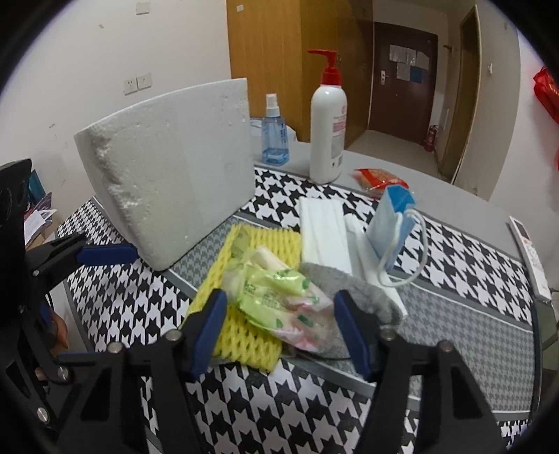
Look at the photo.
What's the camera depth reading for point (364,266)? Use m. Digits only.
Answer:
0.178
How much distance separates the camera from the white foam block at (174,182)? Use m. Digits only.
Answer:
0.171
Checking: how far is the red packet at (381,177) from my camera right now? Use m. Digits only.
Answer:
0.278
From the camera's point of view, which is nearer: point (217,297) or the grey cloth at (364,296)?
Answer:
point (217,297)
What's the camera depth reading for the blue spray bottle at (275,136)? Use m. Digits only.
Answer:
0.335
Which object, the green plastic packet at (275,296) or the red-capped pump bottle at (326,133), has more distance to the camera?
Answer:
red-capped pump bottle
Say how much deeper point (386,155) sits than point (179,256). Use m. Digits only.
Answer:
2.080
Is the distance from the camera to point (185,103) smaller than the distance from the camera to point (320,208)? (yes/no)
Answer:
Yes
